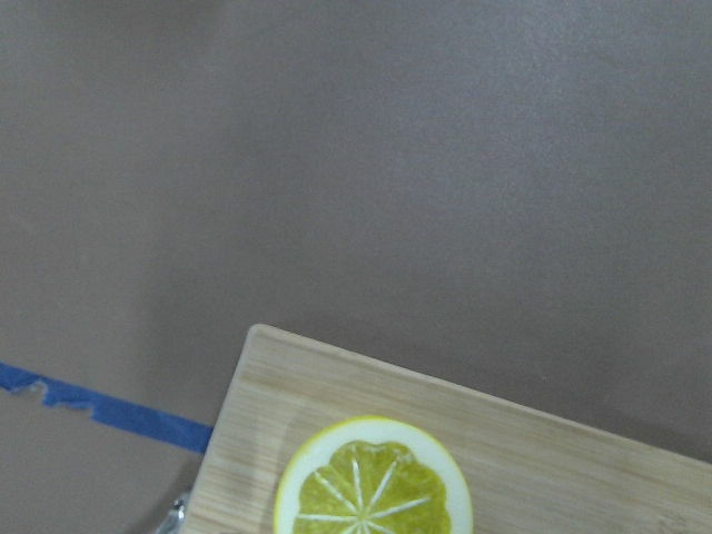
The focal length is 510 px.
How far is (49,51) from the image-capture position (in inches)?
8.60

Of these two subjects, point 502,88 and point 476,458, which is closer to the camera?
point 476,458

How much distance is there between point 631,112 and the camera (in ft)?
0.714

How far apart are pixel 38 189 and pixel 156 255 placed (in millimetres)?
56

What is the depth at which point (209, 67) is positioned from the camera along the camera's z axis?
0.716 ft

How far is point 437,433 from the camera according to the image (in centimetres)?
17.7

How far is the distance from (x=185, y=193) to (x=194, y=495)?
0.113 meters

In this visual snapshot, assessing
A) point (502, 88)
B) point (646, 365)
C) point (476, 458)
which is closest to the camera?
point (476, 458)

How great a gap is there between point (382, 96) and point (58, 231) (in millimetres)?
142

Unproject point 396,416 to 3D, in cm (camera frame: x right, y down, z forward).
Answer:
(1.4, 5.2, 17.7)

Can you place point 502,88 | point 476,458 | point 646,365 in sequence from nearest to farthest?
point 476,458 < point 646,365 < point 502,88

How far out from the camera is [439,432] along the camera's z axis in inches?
6.96

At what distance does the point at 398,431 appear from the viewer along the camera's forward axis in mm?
162

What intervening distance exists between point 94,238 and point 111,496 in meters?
0.098

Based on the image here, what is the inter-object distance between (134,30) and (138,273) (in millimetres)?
106

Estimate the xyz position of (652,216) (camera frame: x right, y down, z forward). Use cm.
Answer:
(12.0, -2.0, 21.0)

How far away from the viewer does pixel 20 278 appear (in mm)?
201

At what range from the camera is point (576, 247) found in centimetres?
20.7

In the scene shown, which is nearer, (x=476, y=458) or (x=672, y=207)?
(x=476, y=458)

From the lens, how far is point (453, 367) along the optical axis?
197 millimetres

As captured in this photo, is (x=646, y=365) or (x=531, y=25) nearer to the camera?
(x=646, y=365)

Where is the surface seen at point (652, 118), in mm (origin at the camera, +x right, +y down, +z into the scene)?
(125, -62, 217)

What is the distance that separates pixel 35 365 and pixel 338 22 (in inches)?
7.30
